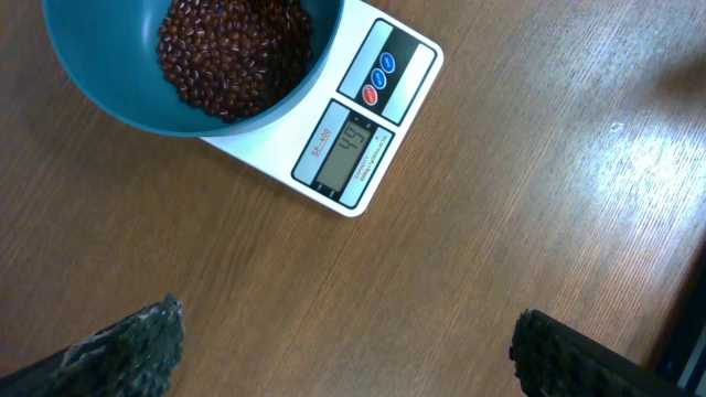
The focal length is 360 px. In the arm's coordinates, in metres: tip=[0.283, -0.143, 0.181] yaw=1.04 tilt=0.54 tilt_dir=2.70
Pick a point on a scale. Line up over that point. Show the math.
Scale: at (324, 149)
Going straight down, the gripper lands at: (364, 261)
Offset right in the picture: about -0.030 m
Offset up in the picture: about 0.085 m
Picture right, in the arm's axes = (cos(yaw), sin(yaw)) = (cos(1.04), sin(1.04)) = (0.506, 0.862)
Picture up, in the arm's axes = (-sin(yaw), cos(yaw)) = (-0.862, 0.506)
Move = offset right * picture right + offset up * picture up = -0.030 * (0.506, 0.862) + 0.085 * (-0.862, 0.506) = (-0.088, 0.017) m
New position = tip + move = (0.283, -0.143) + (-0.088, 0.017) = (0.195, -0.126) m
Distance to move = sqrt((-0.088)^2 + 0.017^2) = 0.090 m
Lined up before the move (within 0.02 m)? 0.090 >= 0.02, so no
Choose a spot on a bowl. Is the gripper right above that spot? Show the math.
Bowl: at (104, 36)
Going straight down, the gripper lands at: (364, 261)
Offset right in the picture: about -0.167 m
Offset up in the picture: about 0.146 m
Picture right, in the arm's axes = (cos(yaw), sin(yaw)) = (cos(1.04), sin(1.04)) = (0.506, 0.862)
Picture up, in the arm's axes = (-sin(yaw), cos(yaw)) = (-0.862, 0.506)
Move = offset right * picture right + offset up * picture up = -0.167 * (0.506, 0.862) + 0.146 * (-0.862, 0.506) = (-0.210, -0.070) m
New position = tip + move = (0.283, -0.143) + (-0.210, -0.070) = (0.073, -0.213) m
Distance to move = sqrt((-0.210)^2 + (-0.070)^2) = 0.221 m
Lined up (within 0.02 m)? 0.221 >= 0.02, so no
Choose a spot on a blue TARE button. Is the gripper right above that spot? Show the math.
Blue TARE button: at (386, 58)
Going straight down, the gripper lands at: (364, 261)
Offset right in the picture: about 0.016 m
Offset up in the picture: about 0.157 m
Picture right, in the arm's axes = (cos(yaw), sin(yaw)) = (cos(1.04), sin(1.04)) = (0.506, 0.862)
Picture up, in the arm's axes = (-sin(yaw), cos(yaw)) = (-0.862, 0.506)
Move = offset right * picture right + offset up * picture up = 0.016 * (0.506, 0.862) + 0.157 * (-0.862, 0.506) = (-0.127, 0.093) m
New position = tip + move = (0.283, -0.143) + (-0.127, 0.093) = (0.156, -0.050) m
Distance to move = sqrt((-0.127)^2 + 0.093^2) = 0.157 m
Lined up (within 0.02 m)? 0.157 >= 0.02, so no
